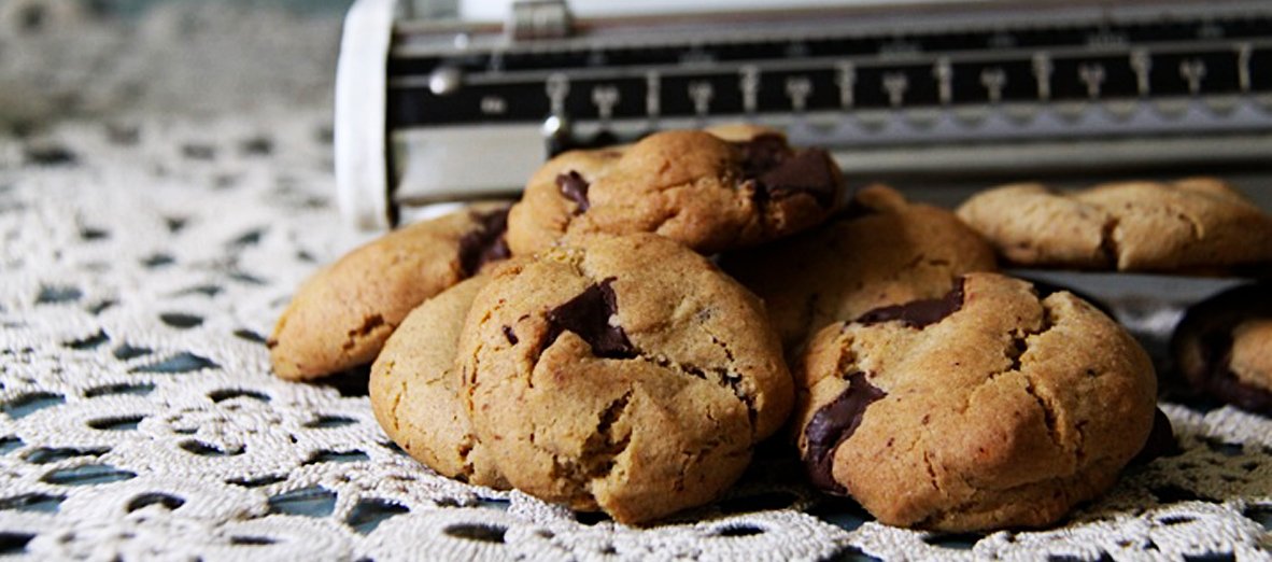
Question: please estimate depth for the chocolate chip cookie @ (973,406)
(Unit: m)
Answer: about 0.404 m

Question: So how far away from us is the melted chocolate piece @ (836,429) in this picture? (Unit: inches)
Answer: about 16.4 in

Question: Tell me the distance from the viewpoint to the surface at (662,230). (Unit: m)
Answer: about 0.445 m

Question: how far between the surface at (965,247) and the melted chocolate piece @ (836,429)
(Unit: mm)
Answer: about 85 mm

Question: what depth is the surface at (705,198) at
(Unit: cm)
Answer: about 44.6 cm

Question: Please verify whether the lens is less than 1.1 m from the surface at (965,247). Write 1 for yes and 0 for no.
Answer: 1

